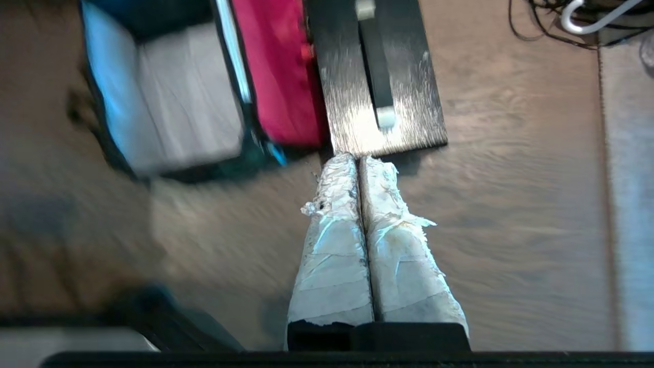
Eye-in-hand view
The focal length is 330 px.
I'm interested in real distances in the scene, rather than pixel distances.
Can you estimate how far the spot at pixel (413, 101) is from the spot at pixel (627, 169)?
42.9 cm.
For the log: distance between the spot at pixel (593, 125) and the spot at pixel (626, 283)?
27.8 cm.
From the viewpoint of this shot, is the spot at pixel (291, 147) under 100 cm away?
Yes.
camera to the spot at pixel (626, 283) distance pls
56.2 cm.
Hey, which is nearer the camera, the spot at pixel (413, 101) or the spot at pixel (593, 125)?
The spot at pixel (413, 101).
